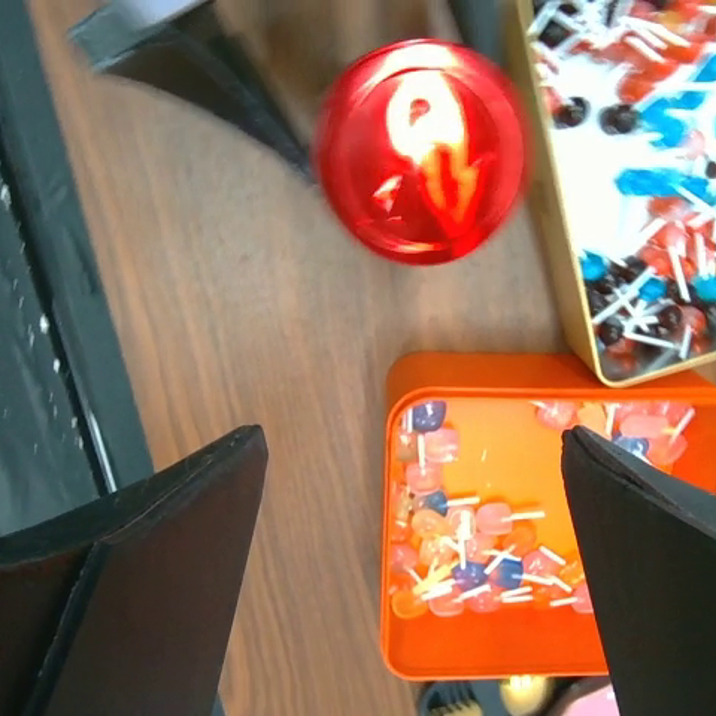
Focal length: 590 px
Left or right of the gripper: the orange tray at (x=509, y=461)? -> right
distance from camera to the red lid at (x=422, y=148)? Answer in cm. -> 16.5 cm
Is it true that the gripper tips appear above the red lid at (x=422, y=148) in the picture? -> no
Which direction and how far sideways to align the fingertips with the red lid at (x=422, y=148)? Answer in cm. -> 0.3 cm right
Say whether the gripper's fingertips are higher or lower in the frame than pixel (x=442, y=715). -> higher
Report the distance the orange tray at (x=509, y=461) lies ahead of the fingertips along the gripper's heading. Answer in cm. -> 10.3 cm
